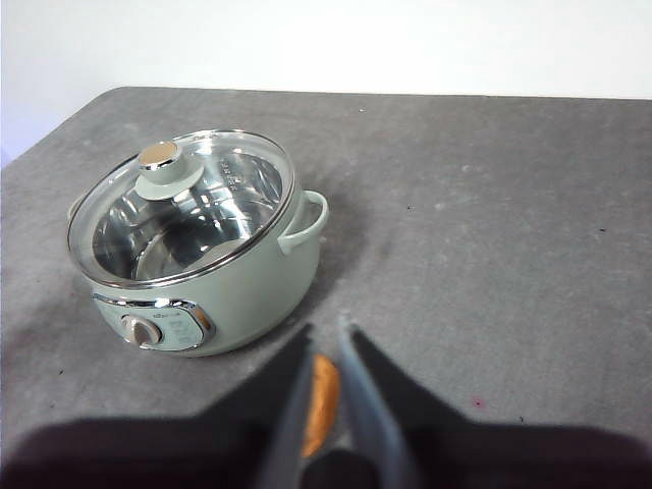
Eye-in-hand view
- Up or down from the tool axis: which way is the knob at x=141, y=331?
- Down.
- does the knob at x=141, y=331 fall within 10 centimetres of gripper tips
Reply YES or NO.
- NO.
